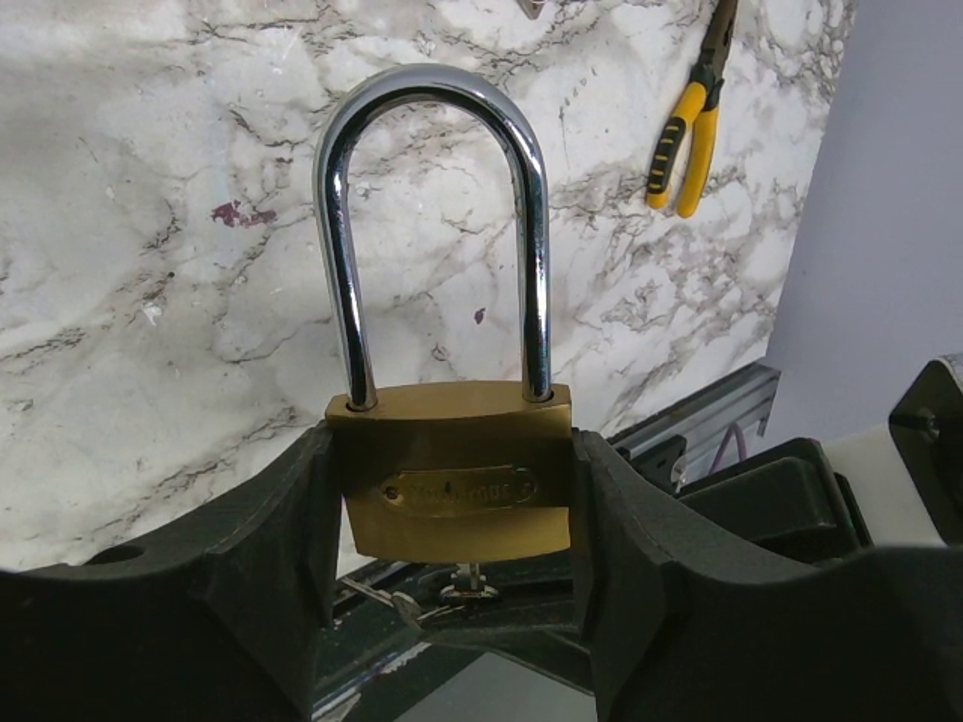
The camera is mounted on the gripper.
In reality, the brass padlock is 4.7 centimeters wide.
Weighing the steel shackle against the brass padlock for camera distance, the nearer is the steel shackle.
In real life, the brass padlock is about 11.3 centimeters long.
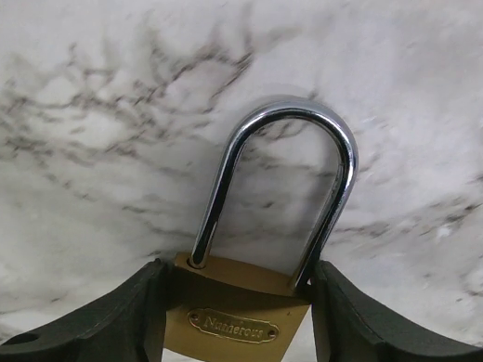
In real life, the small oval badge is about 3.7 centimeters long.
